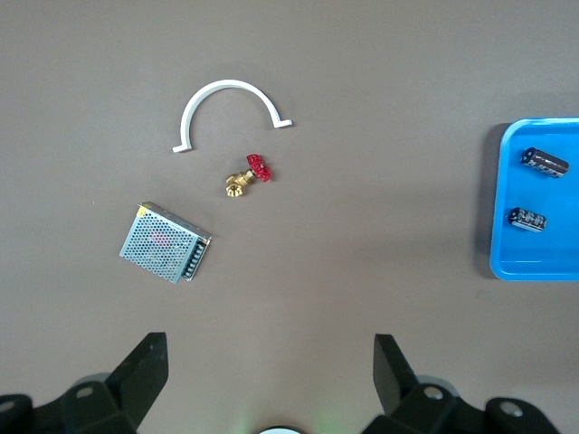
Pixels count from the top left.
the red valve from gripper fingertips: 42.1 cm.
